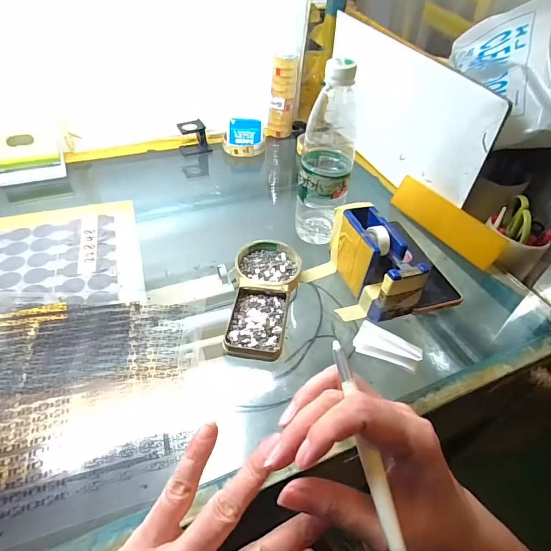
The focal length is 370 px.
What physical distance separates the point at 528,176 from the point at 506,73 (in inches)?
5.96

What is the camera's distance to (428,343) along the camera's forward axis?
2.079ft

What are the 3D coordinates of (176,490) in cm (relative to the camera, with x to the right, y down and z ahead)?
(-5.2, 11.3, 19.7)

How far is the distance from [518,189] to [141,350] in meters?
0.57

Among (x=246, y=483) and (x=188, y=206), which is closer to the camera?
(x=246, y=483)

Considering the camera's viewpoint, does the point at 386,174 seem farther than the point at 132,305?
Yes

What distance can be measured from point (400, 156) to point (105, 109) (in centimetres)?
54.6

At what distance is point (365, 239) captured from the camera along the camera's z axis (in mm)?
416

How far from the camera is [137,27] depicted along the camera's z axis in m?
0.69

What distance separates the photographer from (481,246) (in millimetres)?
526

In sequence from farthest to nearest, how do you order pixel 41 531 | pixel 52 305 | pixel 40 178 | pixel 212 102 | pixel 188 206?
1. pixel 188 206
2. pixel 212 102
3. pixel 40 178
4. pixel 52 305
5. pixel 41 531

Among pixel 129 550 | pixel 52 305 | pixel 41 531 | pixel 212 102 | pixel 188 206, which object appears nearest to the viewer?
pixel 129 550

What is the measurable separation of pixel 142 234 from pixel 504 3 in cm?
72.8

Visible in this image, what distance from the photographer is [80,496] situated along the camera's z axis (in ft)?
0.94

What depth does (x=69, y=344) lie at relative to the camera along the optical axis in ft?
1.27

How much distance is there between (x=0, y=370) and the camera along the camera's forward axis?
361 millimetres

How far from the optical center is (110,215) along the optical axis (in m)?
0.54

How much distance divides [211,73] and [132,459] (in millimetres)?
706

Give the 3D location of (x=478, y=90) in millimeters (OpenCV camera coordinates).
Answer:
(261, -238, 481)

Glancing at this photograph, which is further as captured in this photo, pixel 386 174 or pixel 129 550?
pixel 386 174

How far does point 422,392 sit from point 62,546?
333mm

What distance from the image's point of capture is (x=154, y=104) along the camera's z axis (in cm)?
73.1

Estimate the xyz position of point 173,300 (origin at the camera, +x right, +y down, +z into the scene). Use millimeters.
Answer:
(-158, 40, 580)
